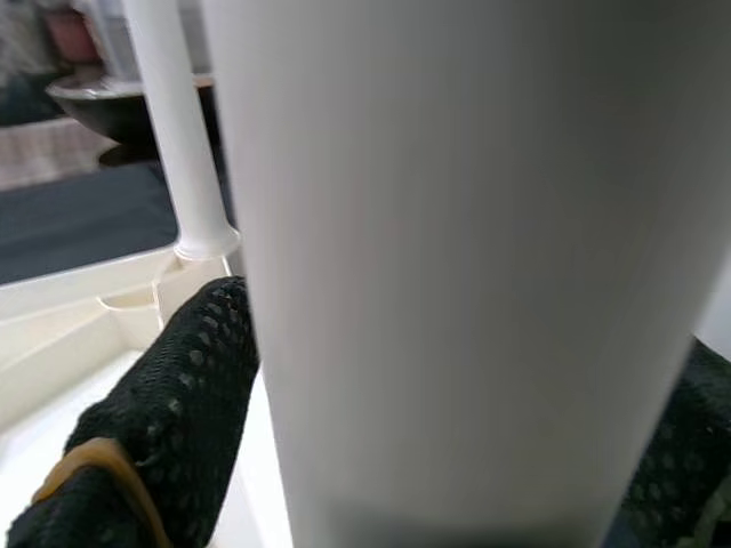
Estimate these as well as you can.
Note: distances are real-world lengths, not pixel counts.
The distance of the spot at column 440, row 232 from the spot at column 721, row 267 is about five centimetres.
A straight line from the spot at column 292, row 61 to the spot at column 716, row 506 would be seven centimetres long.
As far as I can tell, the spot at column 440, row 232 is five centimetres from the camera.
The scene depth at the spot at column 292, row 61 is five centimetres.
